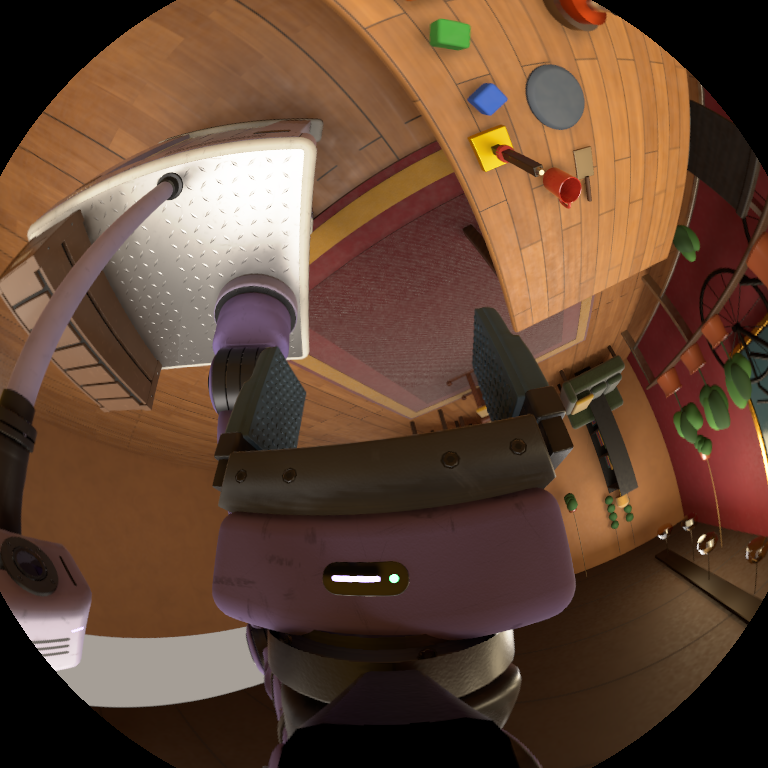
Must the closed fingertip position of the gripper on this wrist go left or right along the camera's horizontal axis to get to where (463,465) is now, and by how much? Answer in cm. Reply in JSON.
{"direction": "right", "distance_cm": 2.1}

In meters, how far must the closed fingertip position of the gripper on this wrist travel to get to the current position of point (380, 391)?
2.883

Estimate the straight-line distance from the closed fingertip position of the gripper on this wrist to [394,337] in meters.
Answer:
2.085

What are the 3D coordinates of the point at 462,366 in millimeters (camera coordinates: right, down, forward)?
(873, -195, 2837)

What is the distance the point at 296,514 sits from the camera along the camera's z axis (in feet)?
0.201

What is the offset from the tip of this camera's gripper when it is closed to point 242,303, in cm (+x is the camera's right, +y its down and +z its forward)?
(-26.1, -13.5, 29.6)

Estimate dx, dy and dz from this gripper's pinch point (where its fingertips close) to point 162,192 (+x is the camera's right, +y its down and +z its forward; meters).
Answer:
(-0.319, -0.263, 0.079)

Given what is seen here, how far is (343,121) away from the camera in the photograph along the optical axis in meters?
0.750

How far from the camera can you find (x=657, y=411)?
3187mm

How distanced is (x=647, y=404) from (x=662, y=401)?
0.620 m

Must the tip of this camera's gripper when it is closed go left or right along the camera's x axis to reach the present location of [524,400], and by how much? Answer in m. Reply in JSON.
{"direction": "right", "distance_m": 0.048}

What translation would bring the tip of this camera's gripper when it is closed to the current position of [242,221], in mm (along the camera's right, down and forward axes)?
(-242, -266, 218)

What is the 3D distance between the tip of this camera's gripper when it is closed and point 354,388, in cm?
270.7

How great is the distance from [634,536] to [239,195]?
6616 mm

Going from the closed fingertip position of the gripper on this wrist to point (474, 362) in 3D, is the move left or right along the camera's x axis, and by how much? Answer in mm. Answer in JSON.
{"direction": "right", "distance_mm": 49}

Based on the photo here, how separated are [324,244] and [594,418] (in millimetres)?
4977

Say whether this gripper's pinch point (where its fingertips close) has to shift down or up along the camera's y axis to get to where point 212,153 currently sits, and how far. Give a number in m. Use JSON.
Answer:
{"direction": "up", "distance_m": 0.333}

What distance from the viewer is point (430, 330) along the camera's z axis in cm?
218.3

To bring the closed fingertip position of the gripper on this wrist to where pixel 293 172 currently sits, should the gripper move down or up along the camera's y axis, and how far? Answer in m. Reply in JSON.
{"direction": "up", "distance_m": 0.316}

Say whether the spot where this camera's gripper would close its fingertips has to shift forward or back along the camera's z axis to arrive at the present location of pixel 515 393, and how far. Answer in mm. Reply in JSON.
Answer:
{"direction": "back", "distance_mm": 53}
